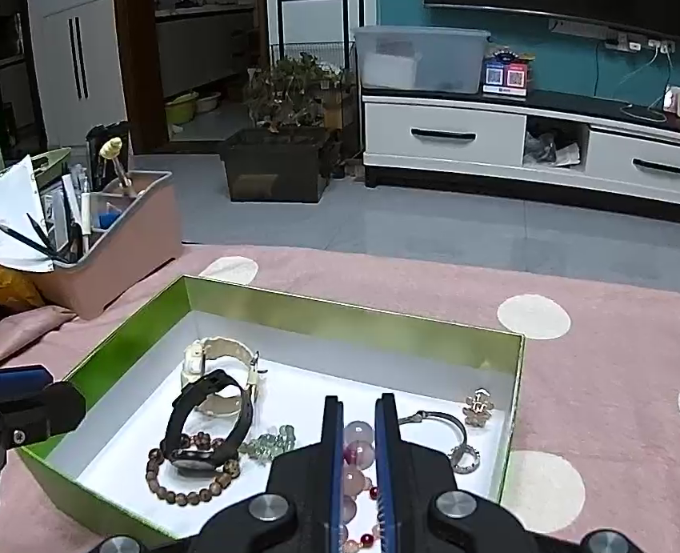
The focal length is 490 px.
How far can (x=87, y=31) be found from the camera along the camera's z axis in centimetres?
227.3

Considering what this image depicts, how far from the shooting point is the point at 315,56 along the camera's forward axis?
6.585ft

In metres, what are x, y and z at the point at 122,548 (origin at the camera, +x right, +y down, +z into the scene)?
(-0.035, 0.043, 0.064)

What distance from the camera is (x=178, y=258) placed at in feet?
1.902

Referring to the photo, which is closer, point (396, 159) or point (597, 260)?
point (597, 260)

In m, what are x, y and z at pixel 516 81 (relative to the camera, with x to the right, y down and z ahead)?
(0.644, -0.725, 1.638)

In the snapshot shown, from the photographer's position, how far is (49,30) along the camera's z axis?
2.331 metres

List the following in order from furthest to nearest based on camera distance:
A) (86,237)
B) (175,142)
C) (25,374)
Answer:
(175,142) > (86,237) > (25,374)

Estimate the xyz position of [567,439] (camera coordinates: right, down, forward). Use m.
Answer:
(0.164, 0.119, 0.317)

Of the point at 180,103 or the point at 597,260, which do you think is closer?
the point at 597,260

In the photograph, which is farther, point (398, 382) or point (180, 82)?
point (180, 82)

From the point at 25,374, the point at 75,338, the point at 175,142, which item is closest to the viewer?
the point at 25,374

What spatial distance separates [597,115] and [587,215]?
1.244ft

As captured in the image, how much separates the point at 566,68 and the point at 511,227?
77.5cm

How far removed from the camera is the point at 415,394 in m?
0.365

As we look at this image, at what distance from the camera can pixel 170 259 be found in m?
0.576

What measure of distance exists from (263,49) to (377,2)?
561 mm

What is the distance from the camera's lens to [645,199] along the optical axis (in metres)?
1.601

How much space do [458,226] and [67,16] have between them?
2.477 metres

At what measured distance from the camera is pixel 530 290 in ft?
1.584

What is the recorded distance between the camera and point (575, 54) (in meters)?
1.684

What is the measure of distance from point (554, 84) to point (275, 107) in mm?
1154

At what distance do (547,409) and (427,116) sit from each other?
1533 millimetres
